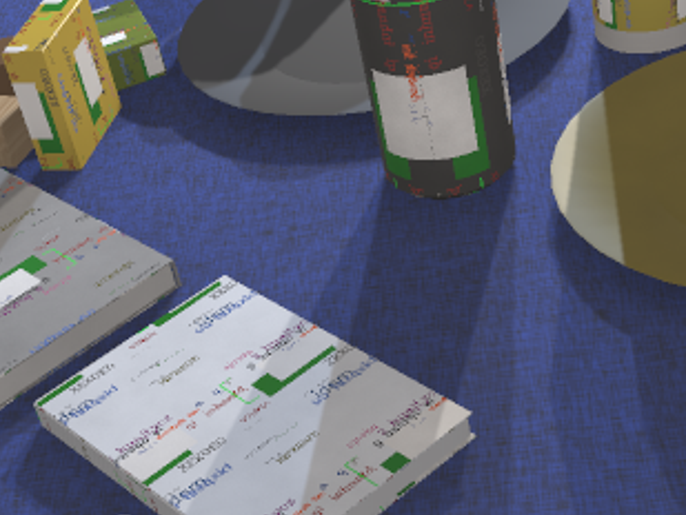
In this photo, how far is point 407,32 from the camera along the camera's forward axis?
0.838m

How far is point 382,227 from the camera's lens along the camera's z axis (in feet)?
2.936

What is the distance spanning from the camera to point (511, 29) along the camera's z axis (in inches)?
40.41

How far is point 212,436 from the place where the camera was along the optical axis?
2.474 feet

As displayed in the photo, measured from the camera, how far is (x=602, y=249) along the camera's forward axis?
2.676 feet

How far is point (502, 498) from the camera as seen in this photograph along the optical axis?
2.322 ft

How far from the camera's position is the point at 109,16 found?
111.5cm

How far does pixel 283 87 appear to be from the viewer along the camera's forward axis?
102.5 cm

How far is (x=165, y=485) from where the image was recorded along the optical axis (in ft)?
2.403
